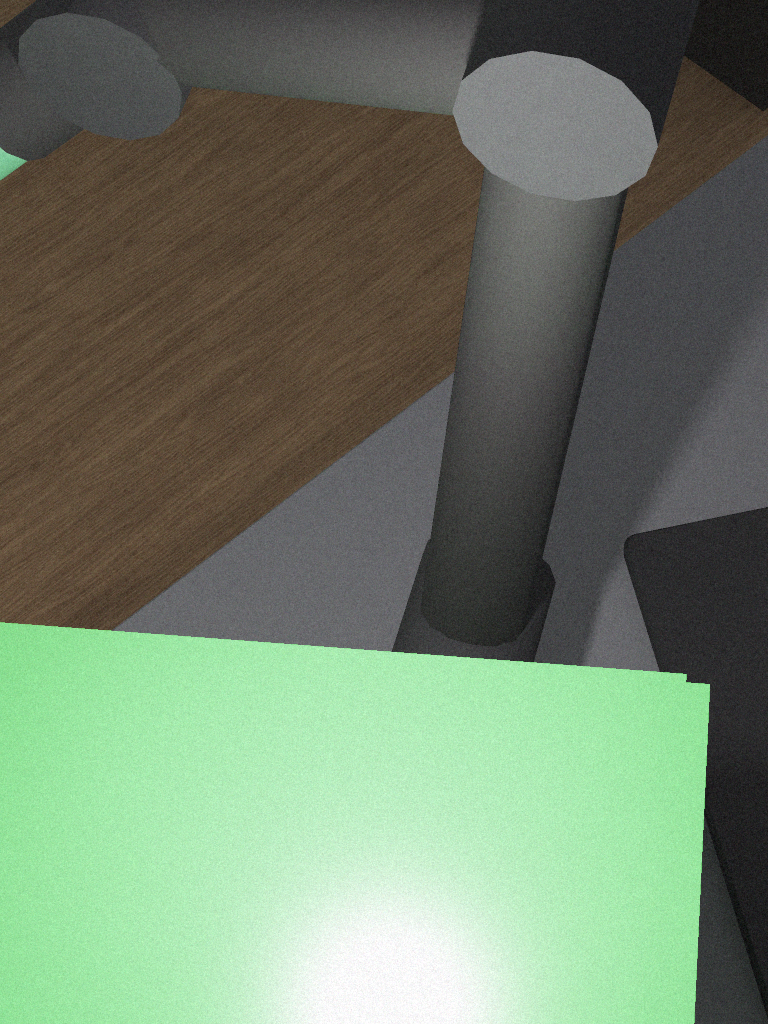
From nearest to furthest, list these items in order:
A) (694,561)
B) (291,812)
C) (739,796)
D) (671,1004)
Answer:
(671,1004)
(291,812)
(739,796)
(694,561)

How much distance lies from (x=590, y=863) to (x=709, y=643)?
1.656 feet

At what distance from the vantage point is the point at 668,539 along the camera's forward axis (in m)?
1.24

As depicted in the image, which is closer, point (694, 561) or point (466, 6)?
point (466, 6)

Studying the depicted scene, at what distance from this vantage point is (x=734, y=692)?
1183 mm

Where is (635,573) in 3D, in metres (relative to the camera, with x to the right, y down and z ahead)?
(0.139, 0.034, 1.229)

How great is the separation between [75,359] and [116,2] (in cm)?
164.9

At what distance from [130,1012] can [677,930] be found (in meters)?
0.17

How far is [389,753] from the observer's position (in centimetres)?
73.6

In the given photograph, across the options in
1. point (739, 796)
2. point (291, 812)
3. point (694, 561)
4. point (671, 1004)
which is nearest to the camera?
point (671, 1004)

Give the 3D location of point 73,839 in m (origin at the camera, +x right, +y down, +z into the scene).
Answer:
(-0.102, 0.107, 0.726)

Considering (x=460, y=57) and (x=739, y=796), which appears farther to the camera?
(x=739, y=796)

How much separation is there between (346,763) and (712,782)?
46.2 cm

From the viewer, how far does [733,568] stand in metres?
1.23

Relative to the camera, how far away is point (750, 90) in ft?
8.40

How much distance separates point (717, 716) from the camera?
117.6 centimetres

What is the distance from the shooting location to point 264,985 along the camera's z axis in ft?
2.28

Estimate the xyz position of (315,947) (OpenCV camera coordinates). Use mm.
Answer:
(-22, 138, 700)

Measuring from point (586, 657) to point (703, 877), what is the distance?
0.467ft

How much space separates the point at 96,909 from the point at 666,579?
577mm

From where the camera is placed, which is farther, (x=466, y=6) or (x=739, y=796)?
(x=739, y=796)

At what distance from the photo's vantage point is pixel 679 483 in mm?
1274

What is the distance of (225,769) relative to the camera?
0.74 metres
